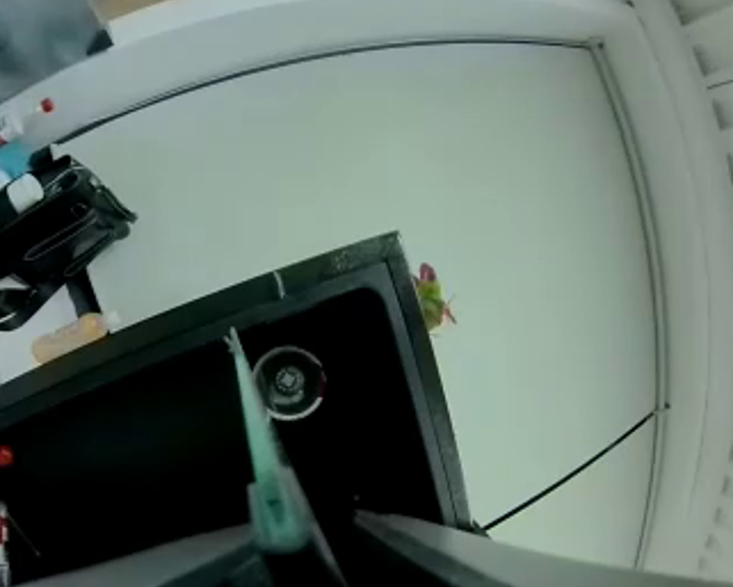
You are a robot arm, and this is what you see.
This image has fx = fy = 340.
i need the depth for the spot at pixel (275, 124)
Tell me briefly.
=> Looking through the camera, the spot at pixel (275, 124) is about 916 millimetres away.
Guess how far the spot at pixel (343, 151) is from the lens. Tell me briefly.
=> The camera is separated from the spot at pixel (343, 151) by 970 millimetres.
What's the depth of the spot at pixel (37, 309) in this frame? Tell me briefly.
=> The spot at pixel (37, 309) lies at roughly 599 millimetres from the camera.
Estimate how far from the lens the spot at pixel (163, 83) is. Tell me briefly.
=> In camera coordinates, the spot at pixel (163, 83) has a depth of 785 millimetres.
